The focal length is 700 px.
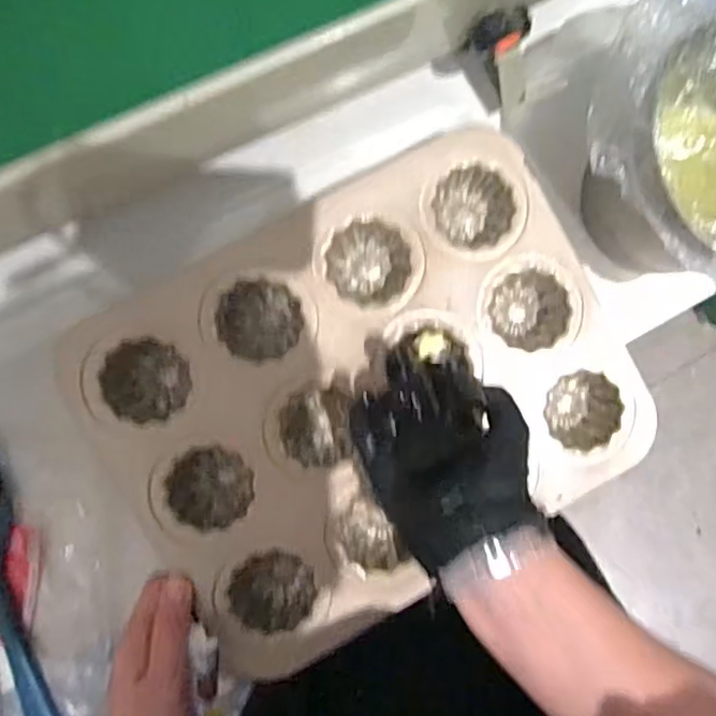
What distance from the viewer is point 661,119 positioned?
33.2 cm

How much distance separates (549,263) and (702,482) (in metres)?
1.020

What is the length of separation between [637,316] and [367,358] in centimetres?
20.2

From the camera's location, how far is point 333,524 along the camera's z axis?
0.462m

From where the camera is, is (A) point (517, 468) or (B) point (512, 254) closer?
(A) point (517, 468)

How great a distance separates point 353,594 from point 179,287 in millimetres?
223

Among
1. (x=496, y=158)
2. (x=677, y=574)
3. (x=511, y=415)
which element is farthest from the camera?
(x=677, y=574)

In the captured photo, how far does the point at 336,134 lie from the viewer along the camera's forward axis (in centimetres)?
50.4

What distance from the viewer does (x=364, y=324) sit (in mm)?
456

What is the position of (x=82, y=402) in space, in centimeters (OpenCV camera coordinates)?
(-16.3, 2.7, 46.6)

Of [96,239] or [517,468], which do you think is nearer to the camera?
[517,468]

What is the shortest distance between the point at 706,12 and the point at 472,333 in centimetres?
22.8

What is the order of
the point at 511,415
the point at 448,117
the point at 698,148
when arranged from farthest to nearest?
the point at 448,117 > the point at 511,415 > the point at 698,148

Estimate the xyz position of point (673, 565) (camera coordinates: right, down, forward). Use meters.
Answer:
(0.600, 0.394, 1.239)

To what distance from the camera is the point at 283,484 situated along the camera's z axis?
0.465 m

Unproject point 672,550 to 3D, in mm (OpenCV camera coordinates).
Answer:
(600, 367, 1244)

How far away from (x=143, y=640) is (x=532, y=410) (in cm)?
27.3

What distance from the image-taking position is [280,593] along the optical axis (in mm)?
508

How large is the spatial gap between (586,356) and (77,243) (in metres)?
0.353

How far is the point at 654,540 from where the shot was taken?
49.04 inches

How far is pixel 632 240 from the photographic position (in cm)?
43.8

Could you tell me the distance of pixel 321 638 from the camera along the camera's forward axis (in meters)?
0.463
